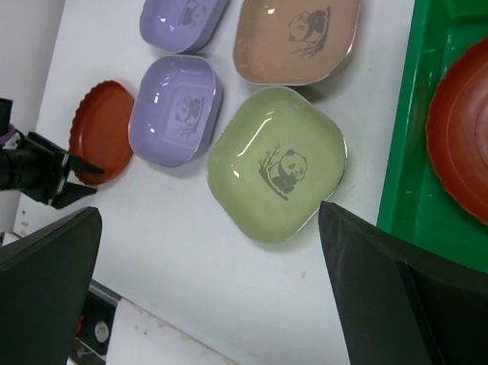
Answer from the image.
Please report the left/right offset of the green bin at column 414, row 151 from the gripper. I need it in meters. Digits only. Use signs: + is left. -0.156
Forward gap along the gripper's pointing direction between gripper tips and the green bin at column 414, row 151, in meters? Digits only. 0.116
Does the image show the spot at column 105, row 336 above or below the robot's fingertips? below
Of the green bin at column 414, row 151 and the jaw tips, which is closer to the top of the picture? the green bin at column 414, row 151
